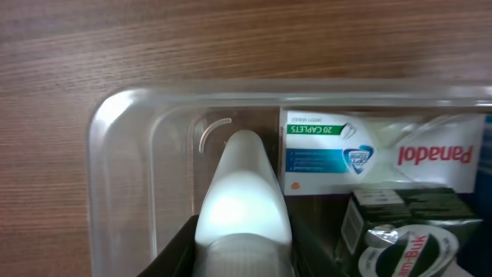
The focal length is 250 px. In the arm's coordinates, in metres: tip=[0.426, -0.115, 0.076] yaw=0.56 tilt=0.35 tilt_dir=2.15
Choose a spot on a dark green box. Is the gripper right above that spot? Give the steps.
Dark green box: at (400, 211)
Going straight down, the gripper lands at: (243, 227)
Offset right in the image ≈ 0.086 m
Offset up in the image ≈ -0.010 m (measured in the arm's xy plane; from this camera angle, the point appears above the landing spot)
Image right, in the arm's axes = (cos(yaw), sin(yaw)) = (cos(0.56), sin(0.56)) = (0.847, 0.531)
Image up, in the arm's axes = (-sin(yaw), cos(yaw)) = (-0.531, 0.847)
Move = offset right × image right + offset up × image up = 0.086 × (0.847, 0.531) + (-0.010) × (-0.531, 0.847) = (0.078, 0.037) m
New position = tip + move = (0.426, -0.115) + (0.078, 0.037) = (0.504, -0.078) m
Distance to move = √(0.078² + 0.037²) = 0.086 m
Lined up (within 0.02 m)? 0.086 ≥ 0.02, so no
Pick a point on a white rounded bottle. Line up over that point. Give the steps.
White rounded bottle: at (245, 195)
Going straight down, the gripper lands at: (243, 227)
Offset right in the image ≈ 0.000 m
Offset up in the image ≈ 0.017 m
Image right, in the arm's axes = (cos(yaw), sin(yaw)) = (cos(0.56), sin(0.56)) = (0.847, 0.531)
Image up, in the arm's axes = (-sin(yaw), cos(yaw)) = (-0.531, 0.847)
Move = offset right × image right + offset up × image up = 0.000 × (0.847, 0.531) + 0.017 × (-0.531, 0.847) = (-0.009, 0.014) m
New position = tip + move = (0.426, -0.115) + (-0.009, 0.014) = (0.417, -0.101) m
Distance to move = √((-0.009)² + 0.014²) = 0.017 m
Lined up already (within 0.02 m)? 0.017 < 0.02, so yes
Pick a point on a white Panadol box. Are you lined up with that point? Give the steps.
White Panadol box: at (369, 146)
Going straight down, the gripper lands at: (243, 227)
Offset right in the image ≈ 0.072 m
Offset up in the image ≈ 0.024 m
Image right, in the arm's axes = (cos(yaw), sin(yaw)) = (cos(0.56), sin(0.56)) = (0.847, 0.531)
Image up, in the arm's axes = (-sin(yaw), cos(yaw)) = (-0.531, 0.847)
Move = offset right × image right + offset up × image up = 0.072 × (0.847, 0.531) + 0.024 × (-0.531, 0.847) = (0.048, 0.059) m
New position = tip + move = (0.426, -0.115) + (0.048, 0.059) = (0.474, -0.056) m
Distance to move = √(0.048² + 0.059²) = 0.076 m
Lined up (within 0.02 m)? 0.076 ≥ 0.02, so no
